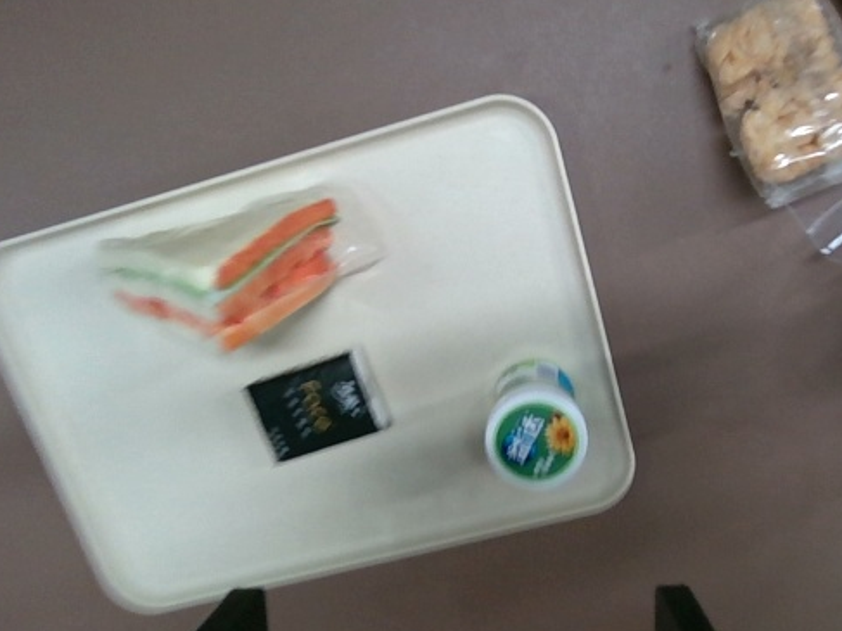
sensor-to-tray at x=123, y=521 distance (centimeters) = 46.4
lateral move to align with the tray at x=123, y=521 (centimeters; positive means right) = -26.2
